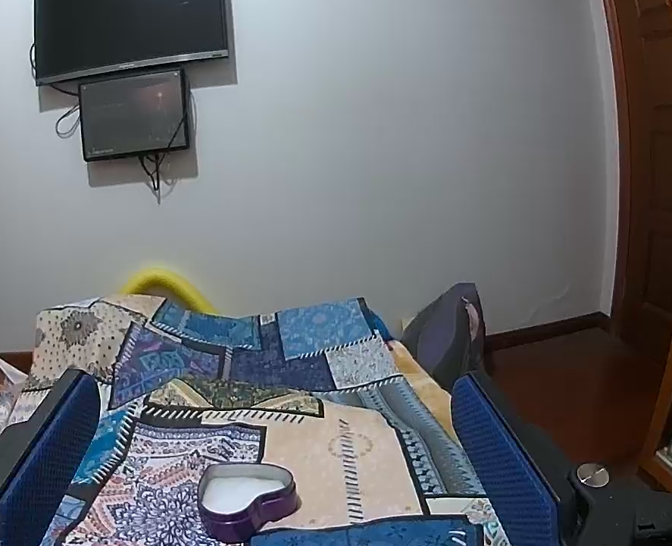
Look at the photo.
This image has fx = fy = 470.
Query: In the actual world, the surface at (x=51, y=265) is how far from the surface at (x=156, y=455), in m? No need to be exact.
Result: 1.39 metres
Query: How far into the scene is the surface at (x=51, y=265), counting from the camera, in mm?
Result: 1562 millimetres
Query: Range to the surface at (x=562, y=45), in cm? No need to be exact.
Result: 176 centimetres
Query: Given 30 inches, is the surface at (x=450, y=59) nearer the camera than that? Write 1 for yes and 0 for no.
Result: 0
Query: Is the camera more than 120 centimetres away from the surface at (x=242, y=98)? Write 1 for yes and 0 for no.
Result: 1
